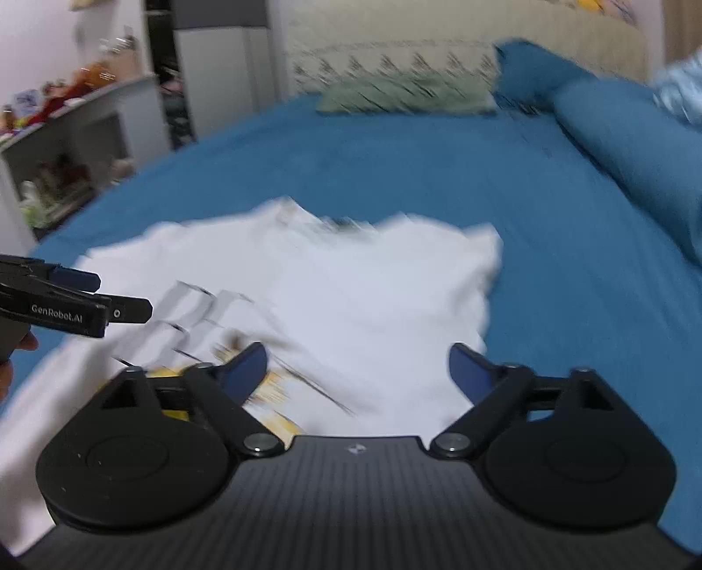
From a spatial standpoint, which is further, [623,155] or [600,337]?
[623,155]

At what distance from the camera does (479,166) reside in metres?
0.53

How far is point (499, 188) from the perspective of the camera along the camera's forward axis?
0.44 m

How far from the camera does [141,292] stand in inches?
11.52

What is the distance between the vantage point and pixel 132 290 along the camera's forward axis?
0.30 metres

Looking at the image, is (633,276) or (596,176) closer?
(633,276)

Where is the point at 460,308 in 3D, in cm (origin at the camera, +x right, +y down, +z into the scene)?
(7.9, 2.4, 23.4)

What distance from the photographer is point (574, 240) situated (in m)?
0.30

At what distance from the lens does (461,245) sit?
0.30 metres

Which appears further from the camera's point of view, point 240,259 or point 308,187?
point 308,187

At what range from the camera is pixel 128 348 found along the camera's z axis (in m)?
0.23

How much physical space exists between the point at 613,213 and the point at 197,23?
5.247ft

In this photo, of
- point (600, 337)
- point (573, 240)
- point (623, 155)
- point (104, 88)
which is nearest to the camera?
point (600, 337)

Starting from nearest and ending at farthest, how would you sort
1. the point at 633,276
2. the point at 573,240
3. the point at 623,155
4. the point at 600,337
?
the point at 600,337, the point at 633,276, the point at 573,240, the point at 623,155

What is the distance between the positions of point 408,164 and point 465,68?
932 mm

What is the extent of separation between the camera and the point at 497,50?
99.3 cm

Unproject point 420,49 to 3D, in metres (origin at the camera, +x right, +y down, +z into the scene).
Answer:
(0.278, -0.959, 1.114)

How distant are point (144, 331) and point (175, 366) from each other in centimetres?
6.7

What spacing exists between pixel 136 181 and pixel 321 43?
3.553 ft

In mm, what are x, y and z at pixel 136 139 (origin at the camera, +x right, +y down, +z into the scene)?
(-774, -487, 893)

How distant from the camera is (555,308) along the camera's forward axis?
0.23 metres

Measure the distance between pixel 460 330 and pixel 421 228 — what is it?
152mm

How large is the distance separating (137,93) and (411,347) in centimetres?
122.2
